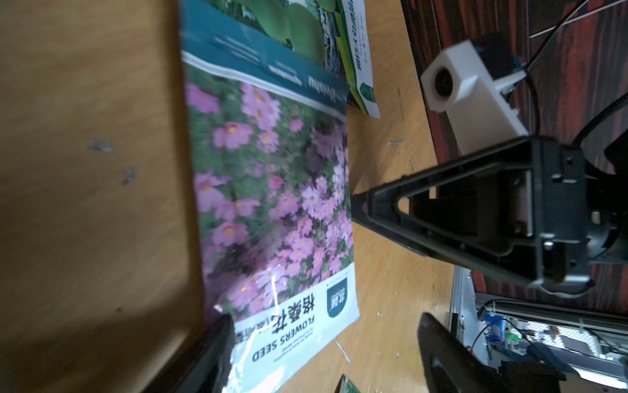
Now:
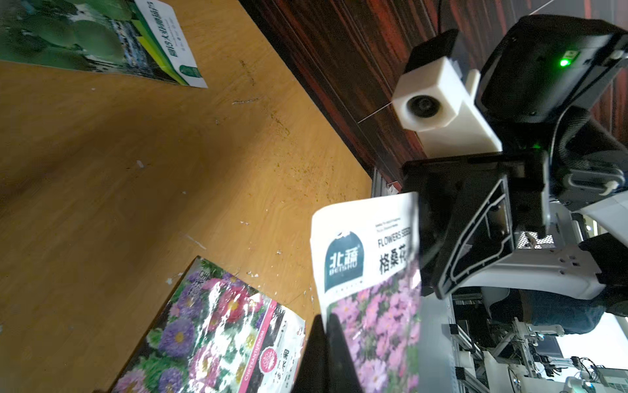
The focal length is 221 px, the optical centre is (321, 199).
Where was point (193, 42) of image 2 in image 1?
[372, 57]
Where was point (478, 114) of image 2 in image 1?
moved
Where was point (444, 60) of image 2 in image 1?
moved
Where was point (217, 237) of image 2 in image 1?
[359, 341]
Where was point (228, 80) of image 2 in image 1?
[388, 111]
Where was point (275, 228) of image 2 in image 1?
[398, 319]
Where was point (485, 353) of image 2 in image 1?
out of view
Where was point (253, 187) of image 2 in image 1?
[390, 261]
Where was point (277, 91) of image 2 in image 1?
[415, 130]
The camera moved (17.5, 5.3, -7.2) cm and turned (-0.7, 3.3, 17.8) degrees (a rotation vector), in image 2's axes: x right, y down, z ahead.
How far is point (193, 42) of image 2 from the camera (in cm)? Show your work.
In image 1: (372, 57)
Lens distortion: small, but non-square pixels can throw off triangulation
Depth ~ 31.0 cm
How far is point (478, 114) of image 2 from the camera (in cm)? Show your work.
In image 1: it moved, so can't triangulate
Depth ~ 13.1 cm
